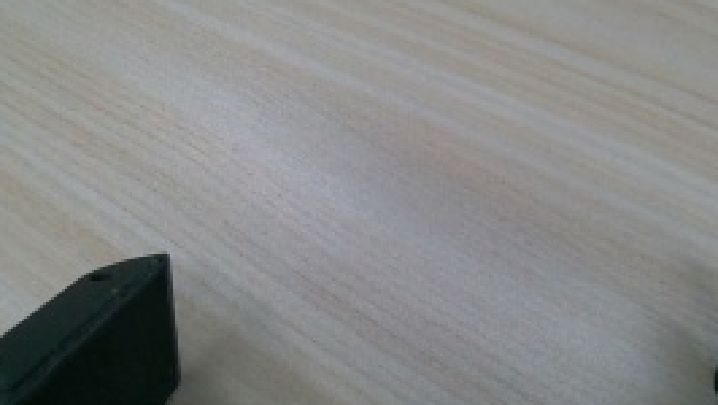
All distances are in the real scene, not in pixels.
Query: What's the length of the vector from point column 668, row 147 to point column 430, row 330?
Result: Just about 64 mm.
Query: Depth to point column 82, row 220, please.
Result: Close to 118 mm.
Query: Which has the larger depth value, point column 109, row 103 or point column 430, row 330?
Result: Point column 109, row 103 is further.
Query: So how far away from us is point column 700, row 95 in this picture?
Result: 126 mm or so.
Query: How far back from the lens is point column 570, row 241?
Result: Close to 111 mm.
